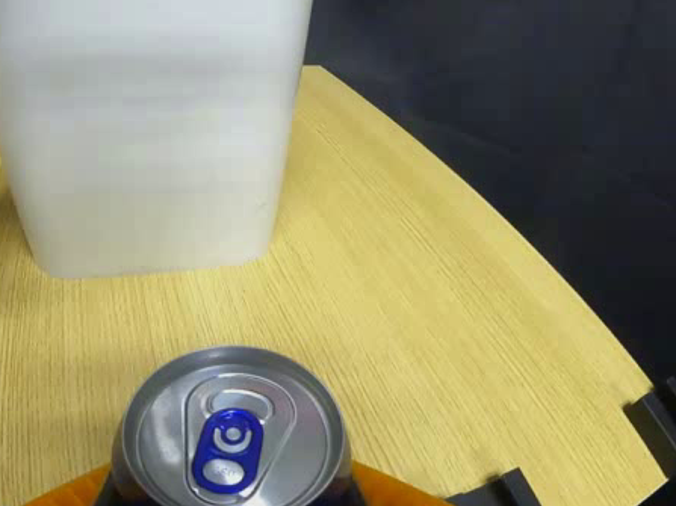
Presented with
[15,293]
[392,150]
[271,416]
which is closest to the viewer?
[271,416]

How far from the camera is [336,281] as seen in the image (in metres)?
0.32

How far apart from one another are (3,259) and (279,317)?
0.19 metres

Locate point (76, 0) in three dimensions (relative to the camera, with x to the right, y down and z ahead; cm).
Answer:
(-10.7, -13.0, 16.3)

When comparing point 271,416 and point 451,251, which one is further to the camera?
point 451,251

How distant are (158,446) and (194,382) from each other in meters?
0.02

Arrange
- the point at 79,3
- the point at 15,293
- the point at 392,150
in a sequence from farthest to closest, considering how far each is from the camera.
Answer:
the point at 392,150, the point at 15,293, the point at 79,3

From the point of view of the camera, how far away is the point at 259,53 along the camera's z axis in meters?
0.22

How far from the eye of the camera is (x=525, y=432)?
0.833ft

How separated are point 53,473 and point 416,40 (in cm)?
72.8

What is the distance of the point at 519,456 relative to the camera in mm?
240

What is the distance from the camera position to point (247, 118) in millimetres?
244

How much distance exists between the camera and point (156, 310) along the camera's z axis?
0.859 ft

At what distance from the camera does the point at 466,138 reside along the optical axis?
29.24 inches

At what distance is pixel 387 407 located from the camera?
9.77 inches

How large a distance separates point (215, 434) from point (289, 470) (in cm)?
2.1

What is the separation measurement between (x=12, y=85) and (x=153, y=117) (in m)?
0.07

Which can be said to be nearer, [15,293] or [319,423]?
[319,423]

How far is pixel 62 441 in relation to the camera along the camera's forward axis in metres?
0.18

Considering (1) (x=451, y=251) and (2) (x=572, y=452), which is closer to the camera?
(2) (x=572, y=452)

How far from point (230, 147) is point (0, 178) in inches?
9.85

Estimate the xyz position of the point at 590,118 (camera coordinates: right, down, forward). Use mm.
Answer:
(418, -238, 675)

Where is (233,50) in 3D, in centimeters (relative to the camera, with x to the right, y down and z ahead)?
(-4.6, -11.3, 21.3)
